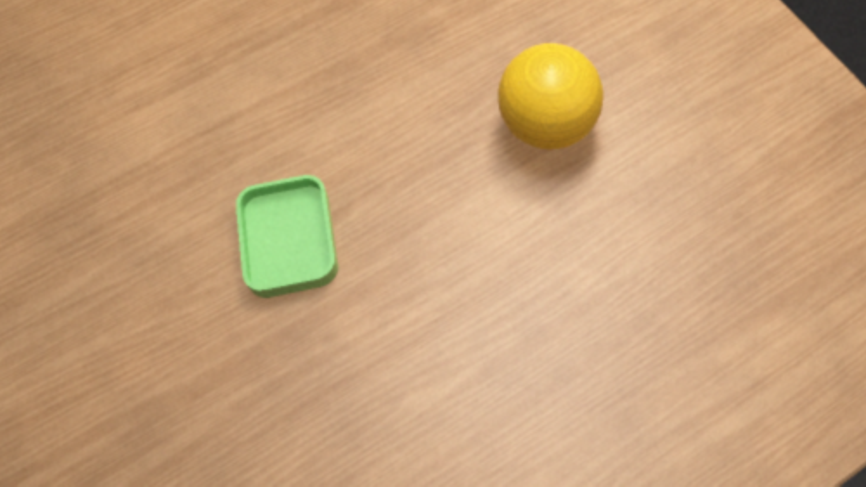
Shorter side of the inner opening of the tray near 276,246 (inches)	2.0
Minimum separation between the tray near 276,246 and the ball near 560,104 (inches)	4.7
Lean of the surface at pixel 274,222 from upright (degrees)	90
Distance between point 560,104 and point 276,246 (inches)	7.7
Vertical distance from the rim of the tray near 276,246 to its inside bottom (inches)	0.4
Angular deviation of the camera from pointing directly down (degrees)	24
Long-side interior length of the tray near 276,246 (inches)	2.6
